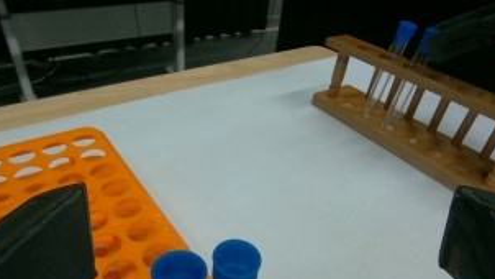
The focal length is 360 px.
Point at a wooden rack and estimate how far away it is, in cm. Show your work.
Location: (456, 164)
Opposite edges: (414, 165), (449, 78)
Size in the image = sqrt((449 - 414)^2 + (165 - 78)^2) = 94 px
True size ≈ 8.9 cm
Depth = focal length * true size / size in the image = 360 * 8.9 / 94 = 34.1 cm
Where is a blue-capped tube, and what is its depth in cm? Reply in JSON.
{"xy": [407, 27], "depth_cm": 34.5}
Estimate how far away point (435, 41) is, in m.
0.32
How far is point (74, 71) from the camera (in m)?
1.94
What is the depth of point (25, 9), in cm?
163.4
